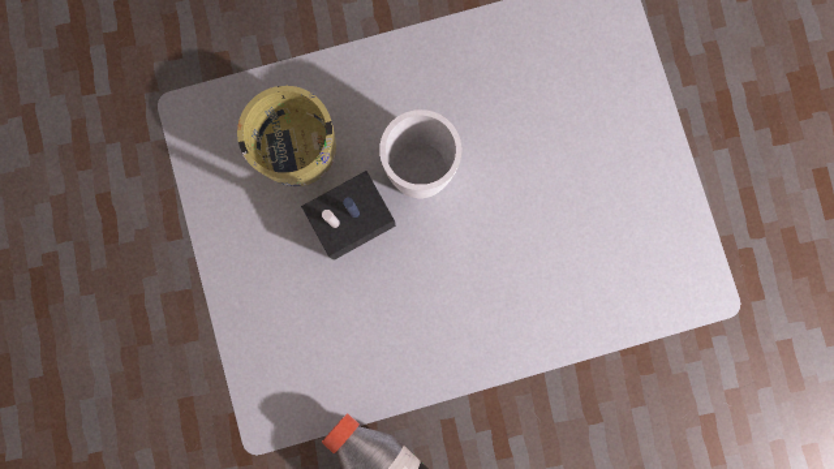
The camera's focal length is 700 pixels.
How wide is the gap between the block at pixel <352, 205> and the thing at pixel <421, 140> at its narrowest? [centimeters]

1.3 centimeters.

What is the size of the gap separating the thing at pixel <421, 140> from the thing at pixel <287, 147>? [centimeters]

4.0 centimeters.

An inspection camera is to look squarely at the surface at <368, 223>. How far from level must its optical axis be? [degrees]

90°.

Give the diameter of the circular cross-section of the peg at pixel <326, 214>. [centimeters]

0.8 centimeters.

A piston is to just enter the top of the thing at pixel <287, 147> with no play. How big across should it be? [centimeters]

6.6 centimeters.

